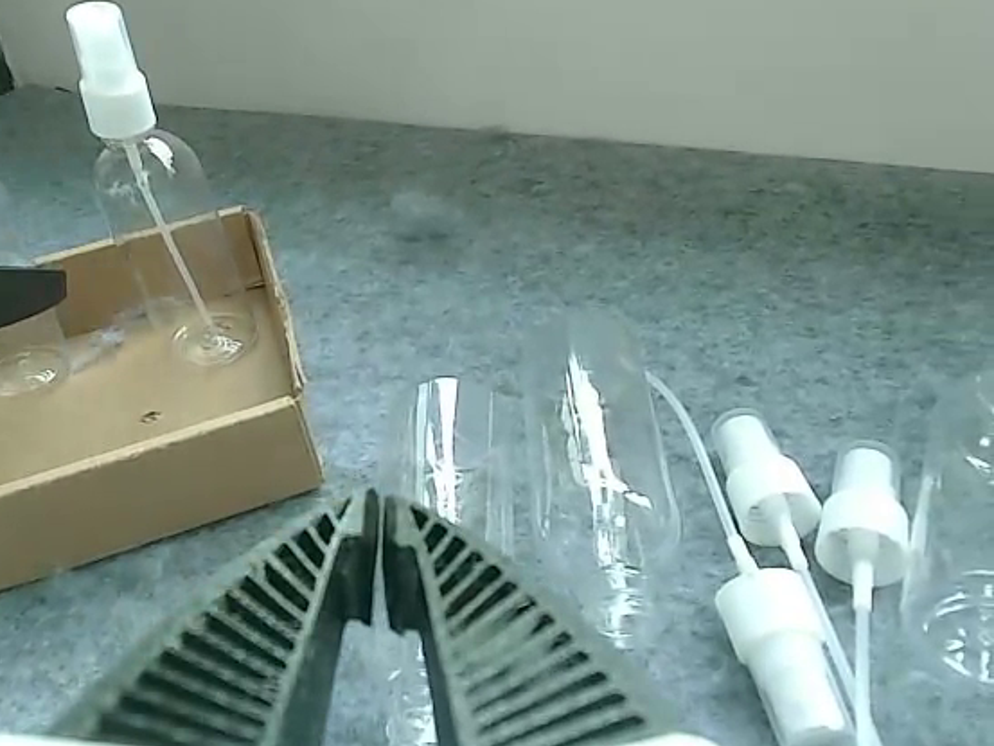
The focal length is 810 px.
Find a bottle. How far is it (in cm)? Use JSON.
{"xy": [153, 191], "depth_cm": 29.8}
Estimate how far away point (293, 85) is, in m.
0.546
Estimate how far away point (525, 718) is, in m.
0.085
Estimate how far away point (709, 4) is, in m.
0.395
